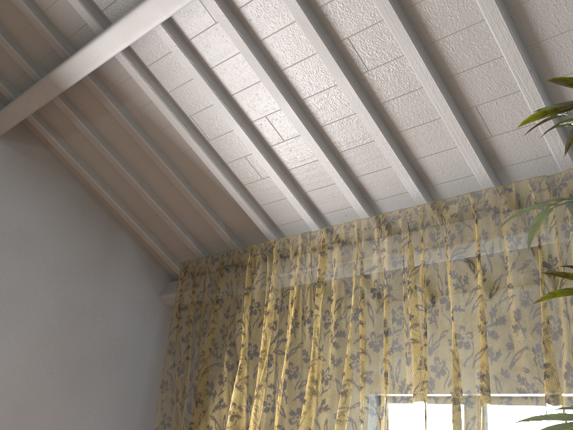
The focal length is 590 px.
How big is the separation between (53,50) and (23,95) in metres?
0.37

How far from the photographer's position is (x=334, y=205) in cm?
397

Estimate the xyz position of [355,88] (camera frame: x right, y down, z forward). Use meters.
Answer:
(0.37, -0.68, 3.18)

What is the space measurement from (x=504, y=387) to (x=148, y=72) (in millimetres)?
8935

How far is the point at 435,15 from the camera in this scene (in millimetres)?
2785

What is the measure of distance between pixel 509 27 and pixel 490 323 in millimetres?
9176

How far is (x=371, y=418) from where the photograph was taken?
11847 millimetres

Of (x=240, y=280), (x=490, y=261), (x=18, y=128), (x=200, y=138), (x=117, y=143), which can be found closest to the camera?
(x=200, y=138)

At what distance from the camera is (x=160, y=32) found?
3.46m

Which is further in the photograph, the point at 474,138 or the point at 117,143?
the point at 117,143

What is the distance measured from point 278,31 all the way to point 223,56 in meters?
0.43

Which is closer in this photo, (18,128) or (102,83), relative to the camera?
(102,83)

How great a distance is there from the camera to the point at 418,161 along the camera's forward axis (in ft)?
11.2

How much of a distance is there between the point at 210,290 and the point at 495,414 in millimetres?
7673

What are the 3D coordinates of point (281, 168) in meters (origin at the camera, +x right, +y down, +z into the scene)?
(-0.03, -0.31, 3.92)

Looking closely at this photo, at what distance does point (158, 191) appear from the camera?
4675 millimetres

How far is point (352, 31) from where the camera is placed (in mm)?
3024

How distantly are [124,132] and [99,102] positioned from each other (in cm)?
27

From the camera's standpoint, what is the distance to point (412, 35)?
9.37 feet

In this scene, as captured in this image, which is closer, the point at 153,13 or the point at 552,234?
the point at 153,13

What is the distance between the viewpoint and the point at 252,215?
4.29 meters

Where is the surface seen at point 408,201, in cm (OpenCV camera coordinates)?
(76, -8, 367)

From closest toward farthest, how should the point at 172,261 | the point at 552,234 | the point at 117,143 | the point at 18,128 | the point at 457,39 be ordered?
the point at 457,39 → the point at 117,143 → the point at 18,128 → the point at 172,261 → the point at 552,234
